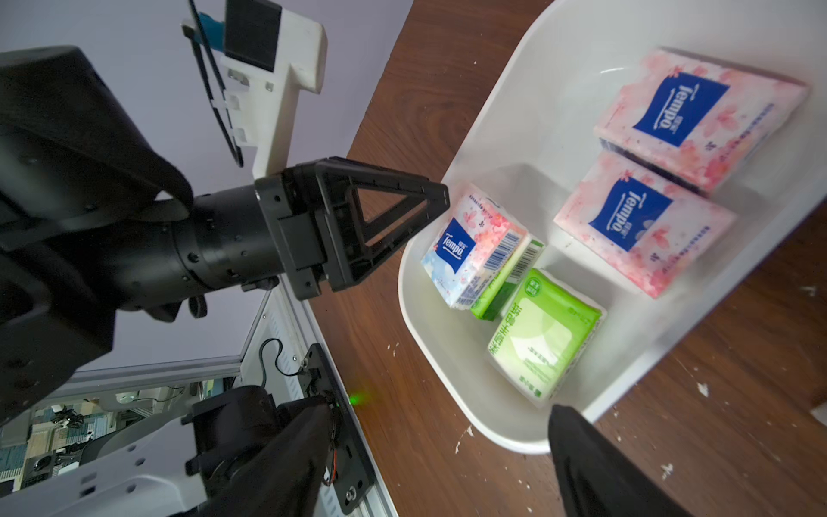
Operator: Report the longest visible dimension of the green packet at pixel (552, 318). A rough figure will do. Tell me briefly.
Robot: 7 cm, roughly.
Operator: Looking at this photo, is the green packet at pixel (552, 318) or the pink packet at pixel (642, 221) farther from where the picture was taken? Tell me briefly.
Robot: The green packet is further.
